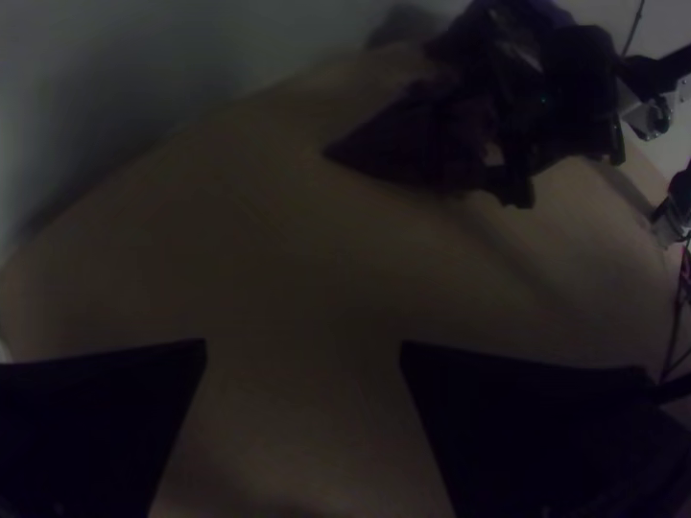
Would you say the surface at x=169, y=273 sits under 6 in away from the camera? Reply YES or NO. NO
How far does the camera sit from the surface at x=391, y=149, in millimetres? 416
